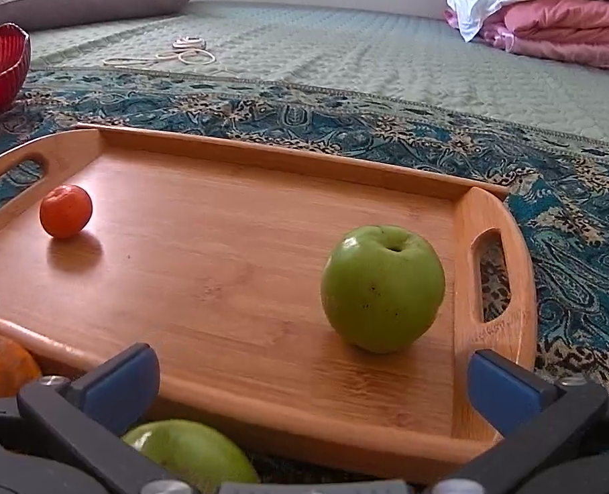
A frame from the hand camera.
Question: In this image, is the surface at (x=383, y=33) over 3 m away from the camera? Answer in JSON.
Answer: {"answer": false}

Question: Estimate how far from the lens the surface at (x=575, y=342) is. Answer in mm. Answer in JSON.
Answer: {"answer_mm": 248}

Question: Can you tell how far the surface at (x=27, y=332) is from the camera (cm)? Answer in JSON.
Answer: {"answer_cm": 20.3}

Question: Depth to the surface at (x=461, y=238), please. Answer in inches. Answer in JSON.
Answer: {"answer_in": 12.6}

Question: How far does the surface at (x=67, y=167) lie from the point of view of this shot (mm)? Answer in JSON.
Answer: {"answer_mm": 377}

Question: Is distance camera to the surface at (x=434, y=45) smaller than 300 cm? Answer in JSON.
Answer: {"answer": true}

